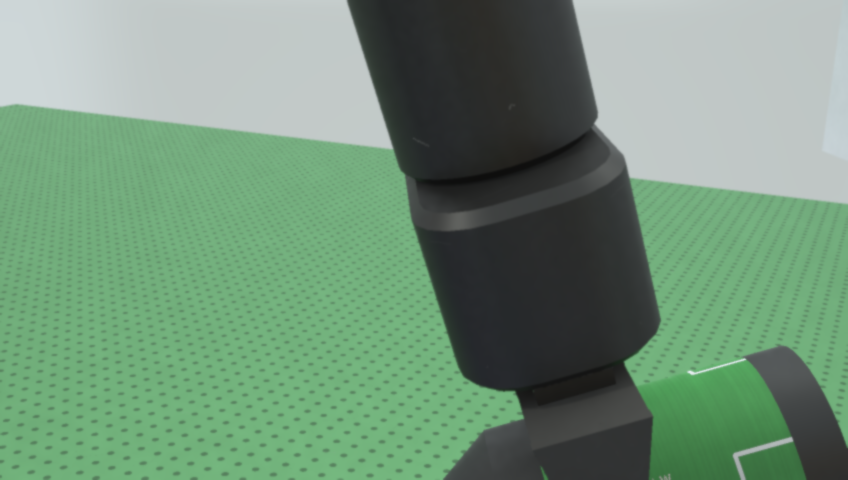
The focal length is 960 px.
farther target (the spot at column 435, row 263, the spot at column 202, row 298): spot at column 202, row 298
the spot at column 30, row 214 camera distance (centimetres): 381.4
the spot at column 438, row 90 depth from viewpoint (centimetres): 25.3
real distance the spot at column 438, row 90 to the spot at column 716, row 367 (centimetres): 14.9
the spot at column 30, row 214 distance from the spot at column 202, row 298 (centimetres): 125.0
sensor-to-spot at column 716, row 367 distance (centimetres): 33.0
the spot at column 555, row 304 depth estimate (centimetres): 25.1
